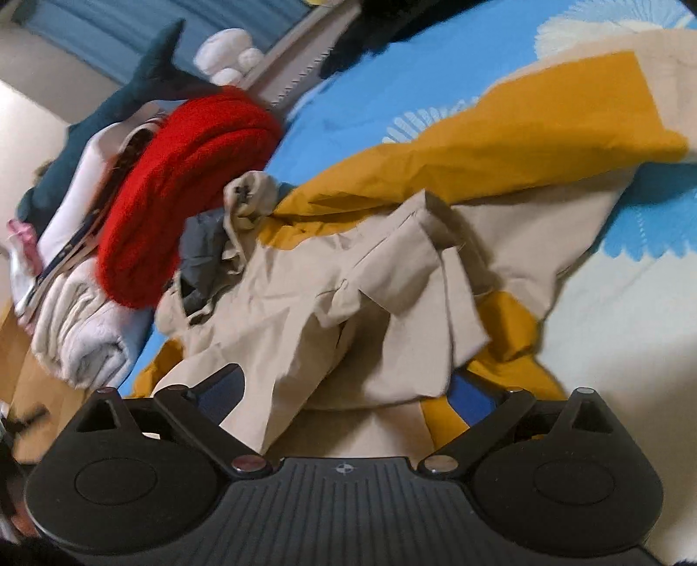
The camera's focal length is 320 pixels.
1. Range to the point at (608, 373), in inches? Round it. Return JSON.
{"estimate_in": 4}
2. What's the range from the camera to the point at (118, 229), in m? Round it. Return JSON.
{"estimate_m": 0.57}
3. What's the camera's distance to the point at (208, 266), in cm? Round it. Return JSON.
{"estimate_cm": 42}
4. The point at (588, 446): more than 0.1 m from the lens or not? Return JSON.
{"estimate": false}
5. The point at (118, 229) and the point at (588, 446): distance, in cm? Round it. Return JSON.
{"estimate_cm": 76}
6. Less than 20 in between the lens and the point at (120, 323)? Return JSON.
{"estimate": false}
